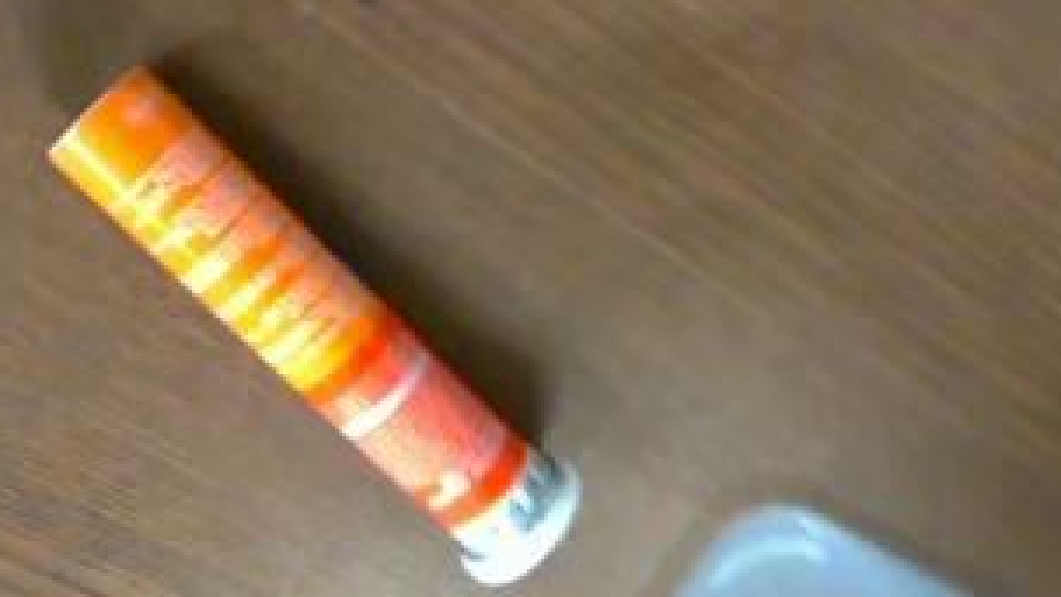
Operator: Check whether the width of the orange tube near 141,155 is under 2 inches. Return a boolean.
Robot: True
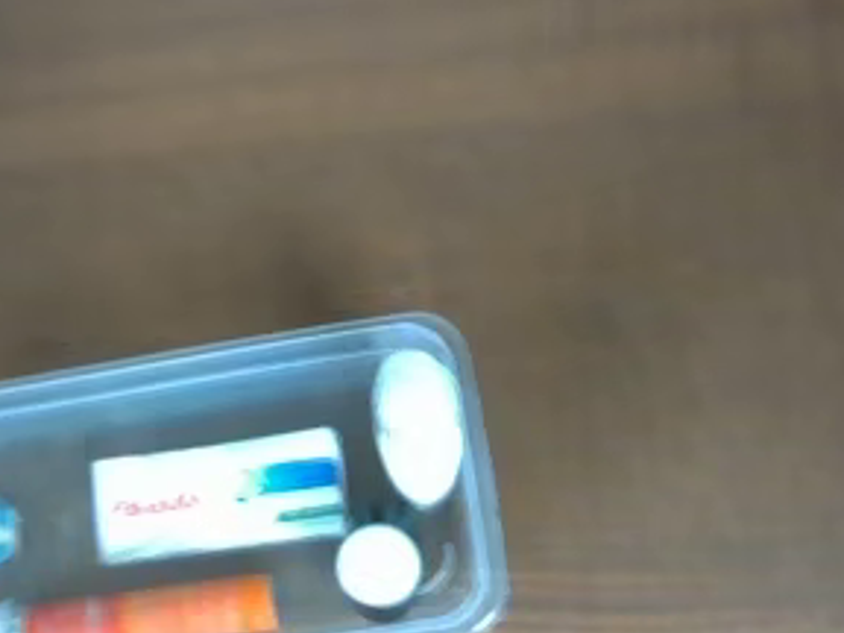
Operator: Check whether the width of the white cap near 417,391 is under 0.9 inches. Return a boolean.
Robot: False
